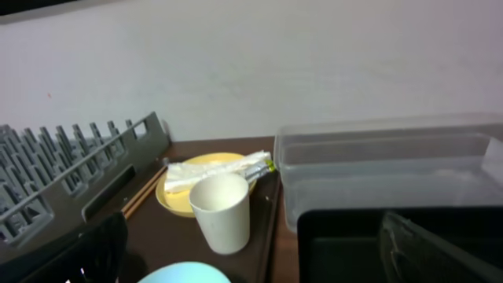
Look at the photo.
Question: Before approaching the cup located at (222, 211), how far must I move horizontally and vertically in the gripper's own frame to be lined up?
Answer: left 30 millimeters; down 118 millimeters

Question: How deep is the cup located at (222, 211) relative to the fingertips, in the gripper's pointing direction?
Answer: 152 millimeters

